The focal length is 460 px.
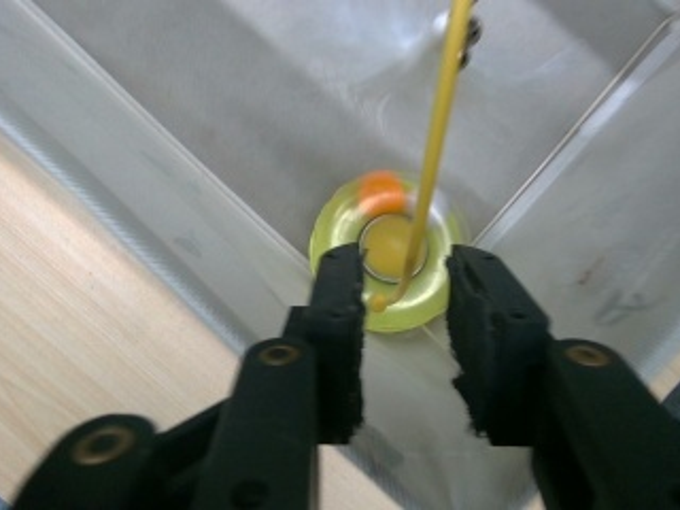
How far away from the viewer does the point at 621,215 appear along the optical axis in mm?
164

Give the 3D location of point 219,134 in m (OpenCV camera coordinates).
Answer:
(-0.077, -0.077, 0.301)

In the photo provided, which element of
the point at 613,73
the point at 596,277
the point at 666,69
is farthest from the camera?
the point at 613,73

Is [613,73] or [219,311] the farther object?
[613,73]

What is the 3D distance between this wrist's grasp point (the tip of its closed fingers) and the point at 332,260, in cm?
1.8

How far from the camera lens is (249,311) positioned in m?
0.130

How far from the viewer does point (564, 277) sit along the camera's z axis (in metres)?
0.171

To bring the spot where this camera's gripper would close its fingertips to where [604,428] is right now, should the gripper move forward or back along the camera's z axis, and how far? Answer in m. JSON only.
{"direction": "back", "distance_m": 0.057}

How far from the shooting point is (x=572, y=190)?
9.34 inches

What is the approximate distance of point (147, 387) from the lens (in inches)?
12.47

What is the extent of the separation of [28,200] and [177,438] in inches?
12.55

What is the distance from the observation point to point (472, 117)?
28.7cm

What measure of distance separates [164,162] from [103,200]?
0.482ft

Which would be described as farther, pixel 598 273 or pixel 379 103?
pixel 379 103

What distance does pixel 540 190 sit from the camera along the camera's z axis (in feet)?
0.926

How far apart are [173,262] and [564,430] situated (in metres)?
0.096

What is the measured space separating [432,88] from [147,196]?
0.197 m

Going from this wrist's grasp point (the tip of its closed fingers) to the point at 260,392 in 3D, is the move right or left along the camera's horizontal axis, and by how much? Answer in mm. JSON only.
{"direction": "left", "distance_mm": 26}

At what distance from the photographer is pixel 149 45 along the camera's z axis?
0.992ft

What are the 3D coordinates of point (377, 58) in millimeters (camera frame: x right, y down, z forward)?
(24, -124, 290)

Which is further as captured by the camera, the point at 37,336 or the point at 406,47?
the point at 37,336

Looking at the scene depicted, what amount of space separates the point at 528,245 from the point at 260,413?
20.8 cm

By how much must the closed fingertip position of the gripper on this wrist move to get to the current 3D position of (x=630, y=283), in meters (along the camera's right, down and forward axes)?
(0.069, 0.002, 0.016)

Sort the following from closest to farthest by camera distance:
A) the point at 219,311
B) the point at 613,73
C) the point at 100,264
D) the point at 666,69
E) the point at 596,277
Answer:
the point at 219,311, the point at 596,277, the point at 666,69, the point at 613,73, the point at 100,264

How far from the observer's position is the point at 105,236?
316 millimetres

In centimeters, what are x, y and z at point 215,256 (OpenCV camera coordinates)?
(-4.4, 0.0, 16.8)

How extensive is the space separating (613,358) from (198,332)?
0.281 metres
